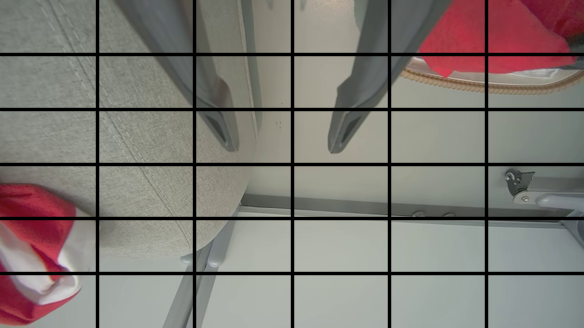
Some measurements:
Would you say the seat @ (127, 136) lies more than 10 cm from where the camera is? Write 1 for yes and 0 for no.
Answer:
1
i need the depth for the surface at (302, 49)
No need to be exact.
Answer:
It's 43 cm away.
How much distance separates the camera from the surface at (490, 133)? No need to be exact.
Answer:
51 cm, roughly.
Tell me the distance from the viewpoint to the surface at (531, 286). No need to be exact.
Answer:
About 50 cm.
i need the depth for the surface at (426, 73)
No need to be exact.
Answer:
It's about 28 cm away.
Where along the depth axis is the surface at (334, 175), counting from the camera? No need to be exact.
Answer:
65 cm from the camera.
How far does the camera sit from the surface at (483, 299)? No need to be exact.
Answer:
It's about 48 cm away.
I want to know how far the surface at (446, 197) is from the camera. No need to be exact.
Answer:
It's 66 cm away.
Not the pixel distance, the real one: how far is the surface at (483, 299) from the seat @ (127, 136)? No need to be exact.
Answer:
approx 74 cm
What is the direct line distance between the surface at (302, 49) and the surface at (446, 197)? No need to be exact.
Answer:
The distance is about 61 cm.
